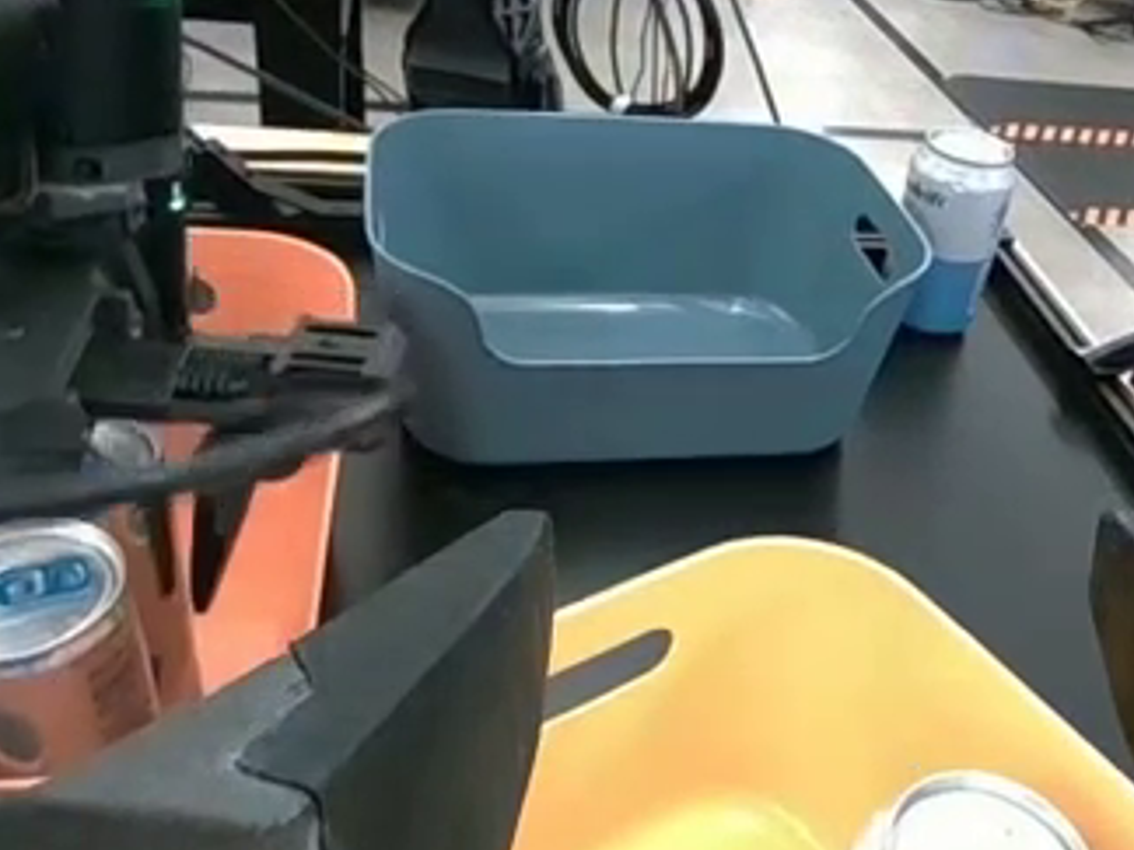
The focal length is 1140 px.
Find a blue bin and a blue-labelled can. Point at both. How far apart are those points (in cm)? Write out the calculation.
Blue bin: at (645, 309), depth ≈ 71.5 cm
Blue-labelled can: at (964, 159), depth ≈ 68.7 cm
Offset in the image plane ≈ 21.3 cm
Depth offset = 71.5 − 68.7 = 2.8 cm
Distance = √(offset in the image plane² + depth offset²) = √(21.3² + 2.8²) = 21.5 cm
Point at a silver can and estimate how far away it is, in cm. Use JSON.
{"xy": [15, 613], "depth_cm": 28.8}
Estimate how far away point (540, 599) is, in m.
0.100
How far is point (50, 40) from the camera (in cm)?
25.1
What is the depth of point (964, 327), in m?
0.754
